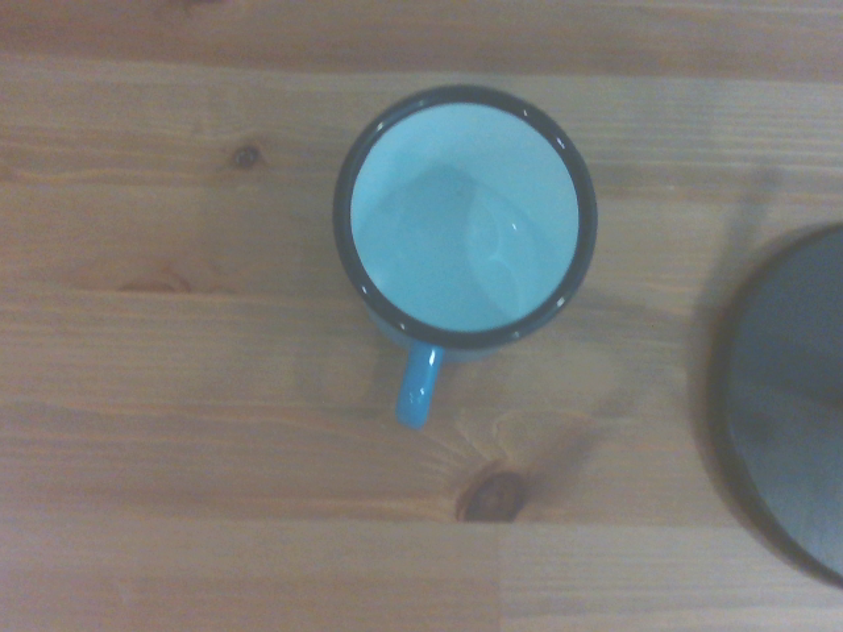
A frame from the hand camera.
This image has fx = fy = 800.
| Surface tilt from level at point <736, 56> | 0° |
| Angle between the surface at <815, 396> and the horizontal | 2° |
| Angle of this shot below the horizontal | 81° |
